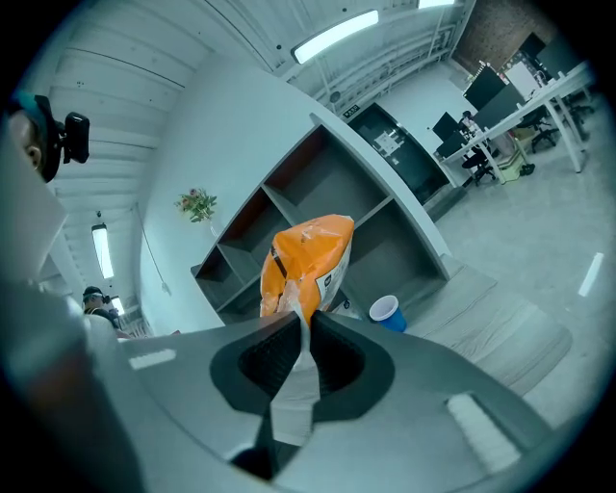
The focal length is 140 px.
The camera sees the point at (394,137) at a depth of 251 centimetres.
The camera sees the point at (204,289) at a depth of 65 centimetres.
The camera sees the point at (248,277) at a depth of 55 centimetres.
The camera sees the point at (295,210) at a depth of 50 centimetres.
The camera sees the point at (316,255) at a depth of 12 centimetres.
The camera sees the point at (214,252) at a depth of 57 centimetres.
